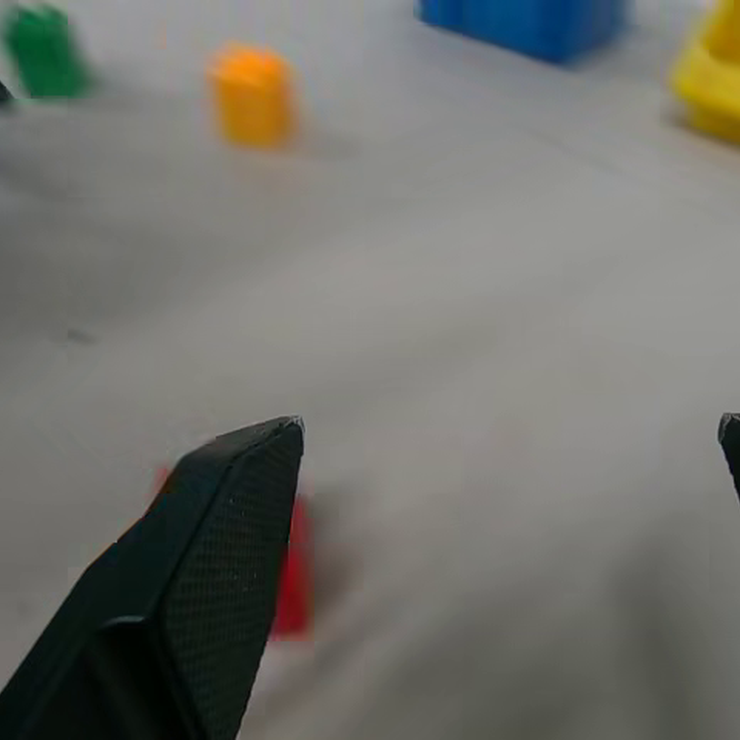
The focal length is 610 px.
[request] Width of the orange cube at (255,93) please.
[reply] 4.3 cm, roughly.
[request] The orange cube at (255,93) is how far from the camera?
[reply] Somewhere near 30.9 cm.
